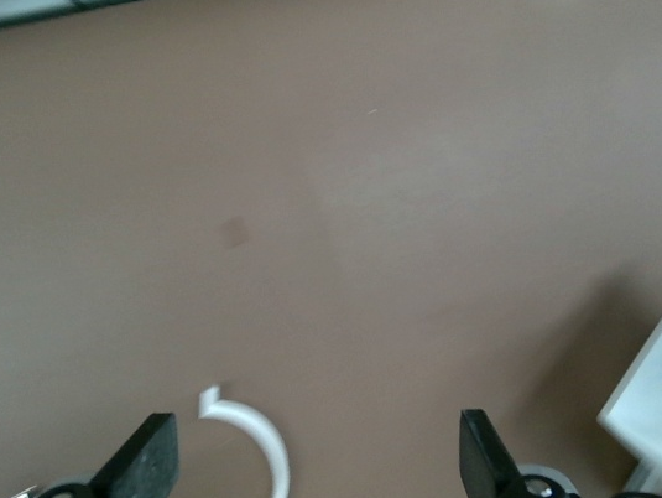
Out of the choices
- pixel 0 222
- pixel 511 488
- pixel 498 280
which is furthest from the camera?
pixel 498 280

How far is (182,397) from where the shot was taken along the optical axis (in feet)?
1.68

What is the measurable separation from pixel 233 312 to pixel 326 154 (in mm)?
206

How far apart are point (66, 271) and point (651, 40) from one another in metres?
0.79

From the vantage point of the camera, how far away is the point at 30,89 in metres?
0.51

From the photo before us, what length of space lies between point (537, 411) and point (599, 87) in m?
0.43

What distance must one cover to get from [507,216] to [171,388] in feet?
1.42

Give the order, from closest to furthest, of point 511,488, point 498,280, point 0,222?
point 511,488 → point 0,222 → point 498,280

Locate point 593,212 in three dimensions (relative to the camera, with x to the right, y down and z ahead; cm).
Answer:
(33.8, -4.7, 59.9)

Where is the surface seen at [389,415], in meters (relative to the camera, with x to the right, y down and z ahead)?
(0.066, 0.188, 0.542)

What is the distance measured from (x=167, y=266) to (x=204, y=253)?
0.134ft

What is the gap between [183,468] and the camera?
50.6cm

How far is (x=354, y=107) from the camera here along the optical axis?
562 millimetres

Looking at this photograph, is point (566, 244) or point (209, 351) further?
point (566, 244)

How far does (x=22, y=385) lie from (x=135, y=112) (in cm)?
30.2

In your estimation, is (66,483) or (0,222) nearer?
(66,483)

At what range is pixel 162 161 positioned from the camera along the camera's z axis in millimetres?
525

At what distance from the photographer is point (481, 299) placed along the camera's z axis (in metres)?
0.57

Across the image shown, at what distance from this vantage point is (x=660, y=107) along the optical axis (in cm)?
62.6

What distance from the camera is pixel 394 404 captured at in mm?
544

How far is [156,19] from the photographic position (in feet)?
1.75

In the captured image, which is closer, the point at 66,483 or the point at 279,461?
the point at 66,483

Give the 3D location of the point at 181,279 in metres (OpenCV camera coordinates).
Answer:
(-0.159, 0.032, 0.519)
